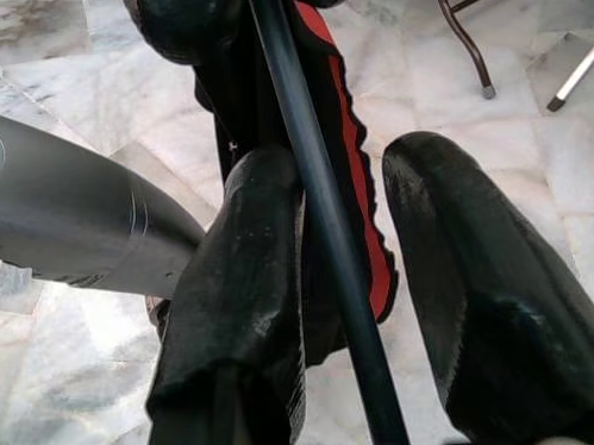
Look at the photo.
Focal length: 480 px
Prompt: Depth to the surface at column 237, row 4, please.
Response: roughly 7.8 cm

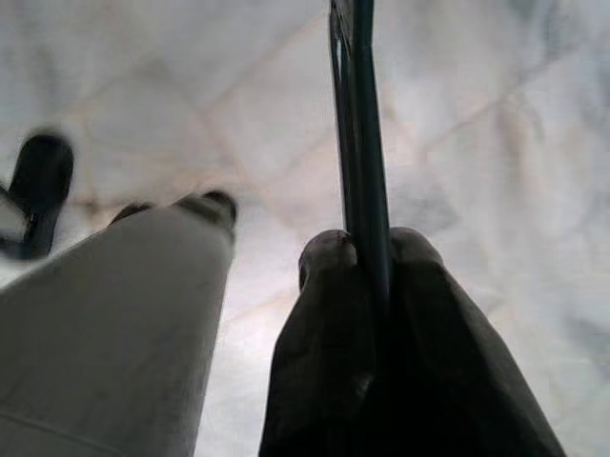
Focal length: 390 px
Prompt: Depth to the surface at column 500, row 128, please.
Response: roughly 64.9 cm

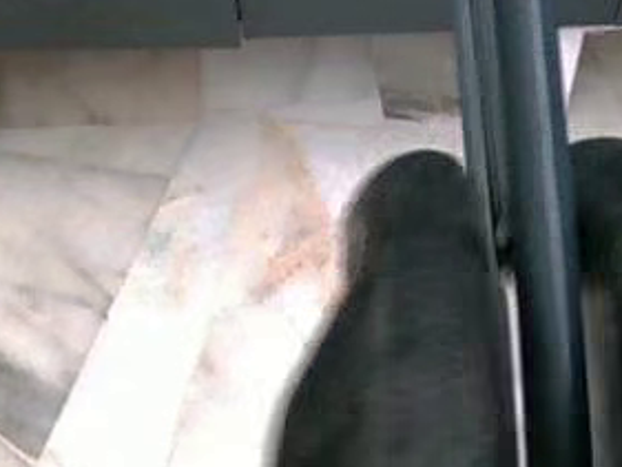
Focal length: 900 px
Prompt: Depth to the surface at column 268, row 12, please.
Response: roughly 79.7 cm

